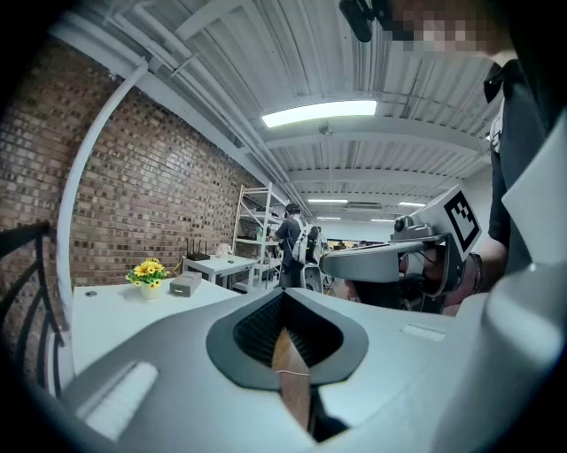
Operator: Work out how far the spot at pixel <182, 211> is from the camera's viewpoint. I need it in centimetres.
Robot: around 135.1 cm
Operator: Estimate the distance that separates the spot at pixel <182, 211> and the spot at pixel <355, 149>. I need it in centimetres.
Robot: around 310.6 cm
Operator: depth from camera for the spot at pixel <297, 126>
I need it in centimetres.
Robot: around 177.8 cm
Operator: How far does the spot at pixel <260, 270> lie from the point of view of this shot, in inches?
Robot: around 78.4 in
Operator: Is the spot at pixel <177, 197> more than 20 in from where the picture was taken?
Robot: yes
